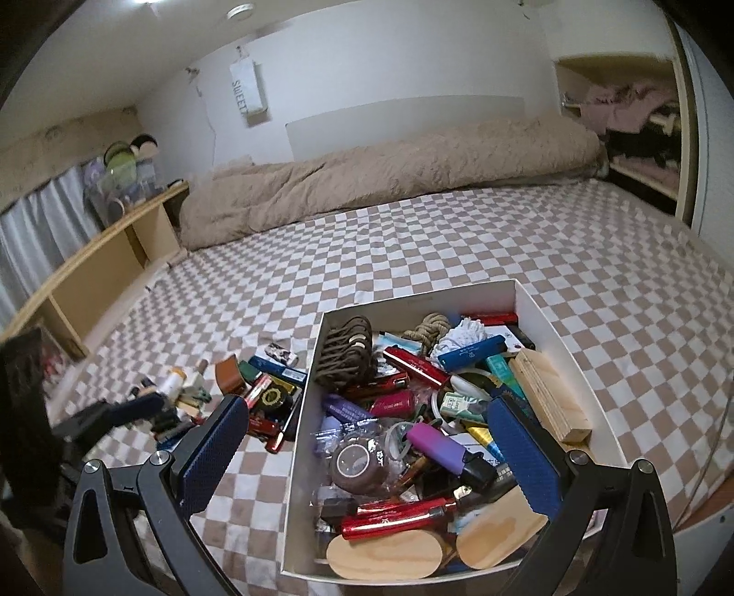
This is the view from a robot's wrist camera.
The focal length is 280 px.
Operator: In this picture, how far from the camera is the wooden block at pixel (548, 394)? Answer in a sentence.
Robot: The camera sees the wooden block at pixel (548, 394) at a depth of 22.1 centimetres.
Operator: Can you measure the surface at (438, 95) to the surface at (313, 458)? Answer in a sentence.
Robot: The estimated distance from the surface at (313, 458) to the surface at (438, 95) is 138.8 centimetres.
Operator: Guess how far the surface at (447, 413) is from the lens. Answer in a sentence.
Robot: The camera sees the surface at (447, 413) at a depth of 23.9 centimetres.
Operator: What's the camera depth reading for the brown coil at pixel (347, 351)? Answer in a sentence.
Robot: Judging by eye, the brown coil at pixel (347, 351) is 29.6 centimetres from the camera.
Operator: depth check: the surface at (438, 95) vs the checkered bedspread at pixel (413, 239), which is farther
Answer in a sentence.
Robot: Of the two, the surface at (438, 95) and the checkered bedspread at pixel (413, 239), the farther is the surface at (438, 95).
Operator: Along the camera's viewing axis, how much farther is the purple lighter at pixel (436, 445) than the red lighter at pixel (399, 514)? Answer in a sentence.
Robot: Relative to the red lighter at pixel (399, 514), the purple lighter at pixel (436, 445) is further back by 3.8 centimetres.
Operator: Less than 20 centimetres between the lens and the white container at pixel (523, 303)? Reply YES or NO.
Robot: NO
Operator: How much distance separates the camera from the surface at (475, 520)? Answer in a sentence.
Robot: From the lens, the surface at (475, 520) is about 16.1 centimetres away.
